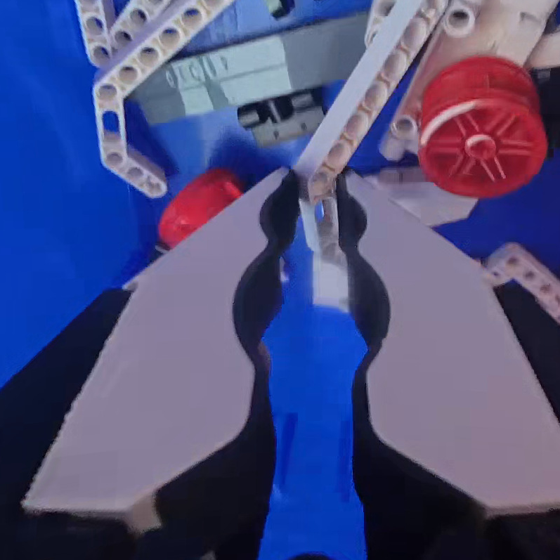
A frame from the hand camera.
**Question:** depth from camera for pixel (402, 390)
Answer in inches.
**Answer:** Around 3.1 in

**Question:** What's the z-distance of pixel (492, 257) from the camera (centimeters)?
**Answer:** Around 18.3 cm

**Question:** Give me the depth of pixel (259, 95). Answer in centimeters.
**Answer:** Around 16.0 cm

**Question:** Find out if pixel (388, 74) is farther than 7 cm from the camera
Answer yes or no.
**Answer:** Yes

